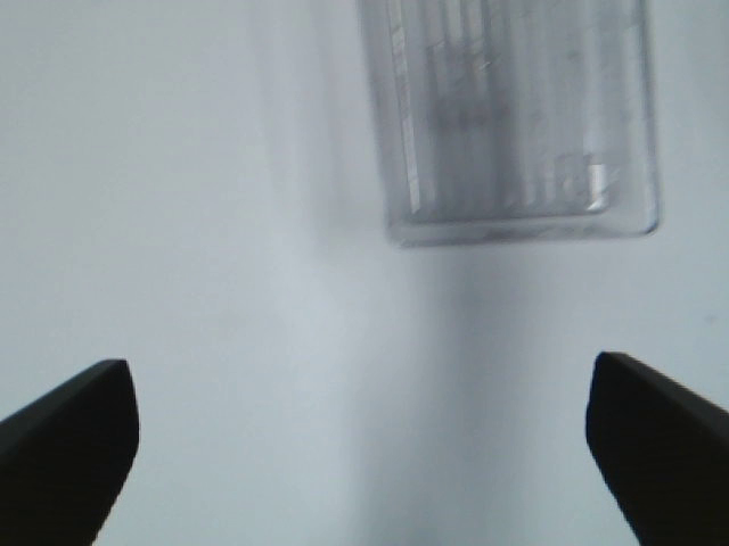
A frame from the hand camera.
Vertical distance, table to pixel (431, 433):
0.0cm
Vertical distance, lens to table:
32.7cm
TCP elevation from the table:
21.1cm
